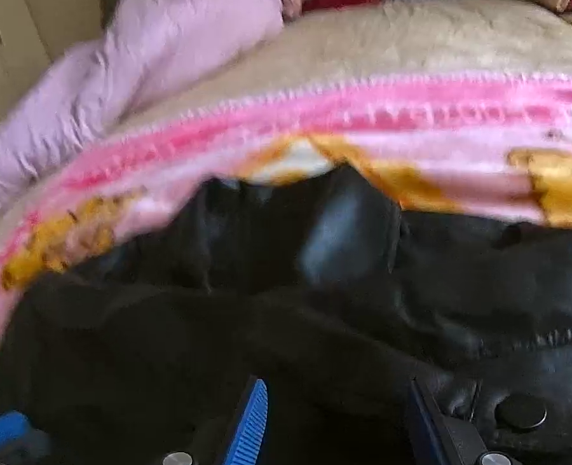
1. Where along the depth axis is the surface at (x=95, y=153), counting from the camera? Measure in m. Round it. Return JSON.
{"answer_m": 0.64}
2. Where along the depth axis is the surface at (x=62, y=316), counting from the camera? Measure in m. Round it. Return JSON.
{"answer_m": 0.24}
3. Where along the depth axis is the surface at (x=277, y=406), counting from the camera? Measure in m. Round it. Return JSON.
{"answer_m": 0.16}
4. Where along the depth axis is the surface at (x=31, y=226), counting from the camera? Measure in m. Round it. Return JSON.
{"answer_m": 0.49}
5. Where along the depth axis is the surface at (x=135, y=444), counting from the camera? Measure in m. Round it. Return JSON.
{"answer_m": 0.17}
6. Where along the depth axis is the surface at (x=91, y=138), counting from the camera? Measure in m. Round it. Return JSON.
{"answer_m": 0.75}
